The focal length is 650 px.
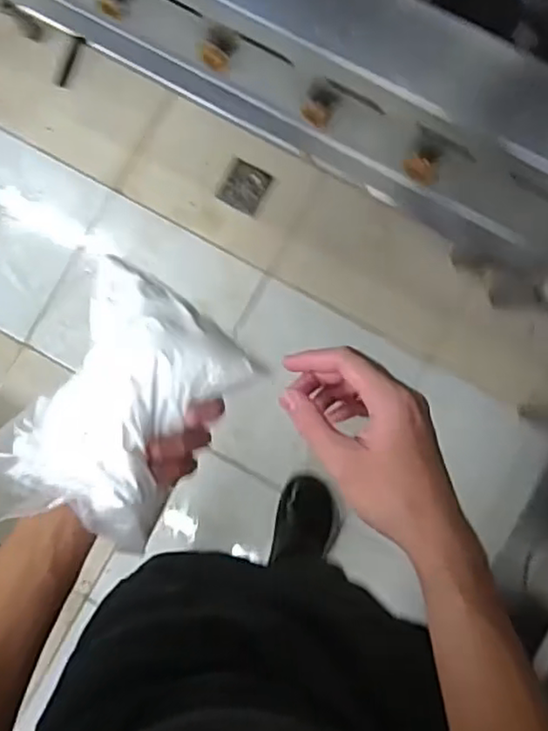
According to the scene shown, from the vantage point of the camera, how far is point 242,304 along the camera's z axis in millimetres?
1496

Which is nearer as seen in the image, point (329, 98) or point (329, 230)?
point (329, 98)

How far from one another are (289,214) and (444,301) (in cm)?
39.6

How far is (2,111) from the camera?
1.606 m

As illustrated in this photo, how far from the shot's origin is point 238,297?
4.917ft

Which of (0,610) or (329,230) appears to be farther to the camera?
(329,230)

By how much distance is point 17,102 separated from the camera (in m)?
1.591

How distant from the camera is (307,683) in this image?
0.530m

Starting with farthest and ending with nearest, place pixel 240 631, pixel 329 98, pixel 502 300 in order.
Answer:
1. pixel 502 300
2. pixel 329 98
3. pixel 240 631

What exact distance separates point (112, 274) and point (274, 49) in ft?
1.518

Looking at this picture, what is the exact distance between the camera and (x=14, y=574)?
433 mm

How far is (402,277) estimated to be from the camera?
57.42 inches

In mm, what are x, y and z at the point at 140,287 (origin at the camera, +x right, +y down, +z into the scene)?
(-100, -59, 479)

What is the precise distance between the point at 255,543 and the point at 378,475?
1.090 meters

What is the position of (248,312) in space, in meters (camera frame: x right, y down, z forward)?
(-0.057, -0.120, 1.445)

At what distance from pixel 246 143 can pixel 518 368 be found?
0.766 m

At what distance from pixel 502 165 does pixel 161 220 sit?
87.6 cm

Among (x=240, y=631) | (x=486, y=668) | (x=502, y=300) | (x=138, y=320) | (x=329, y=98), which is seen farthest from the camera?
(x=502, y=300)

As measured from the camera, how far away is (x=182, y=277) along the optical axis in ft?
4.908

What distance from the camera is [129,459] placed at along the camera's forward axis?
1.431ft

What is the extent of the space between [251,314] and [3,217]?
61.3 cm

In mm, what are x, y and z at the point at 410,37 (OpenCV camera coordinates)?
(153, -368, 720)

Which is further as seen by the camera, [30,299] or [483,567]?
[30,299]
